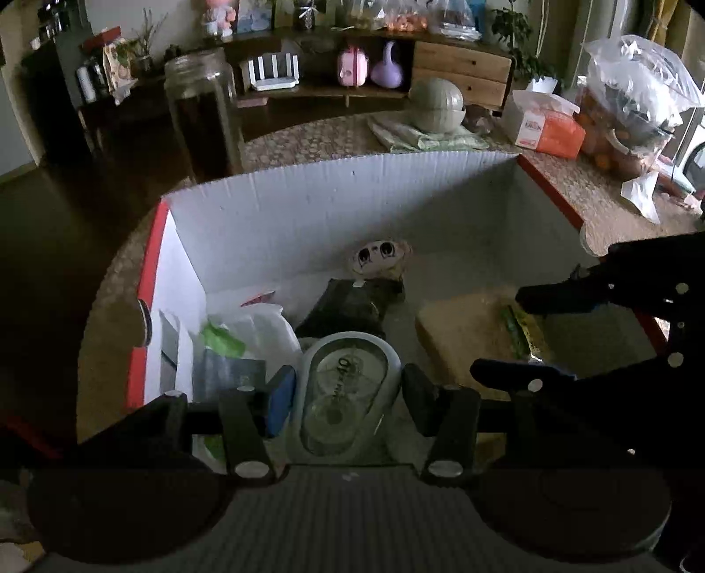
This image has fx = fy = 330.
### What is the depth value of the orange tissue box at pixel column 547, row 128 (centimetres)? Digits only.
42

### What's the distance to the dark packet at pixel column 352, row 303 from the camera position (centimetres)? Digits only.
21

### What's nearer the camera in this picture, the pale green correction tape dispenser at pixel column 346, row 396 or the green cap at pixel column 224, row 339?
pale green correction tape dispenser

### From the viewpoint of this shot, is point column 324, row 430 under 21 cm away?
yes

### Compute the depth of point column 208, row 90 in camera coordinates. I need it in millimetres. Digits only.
230

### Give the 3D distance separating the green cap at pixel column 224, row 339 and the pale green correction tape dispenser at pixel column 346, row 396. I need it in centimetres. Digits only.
7

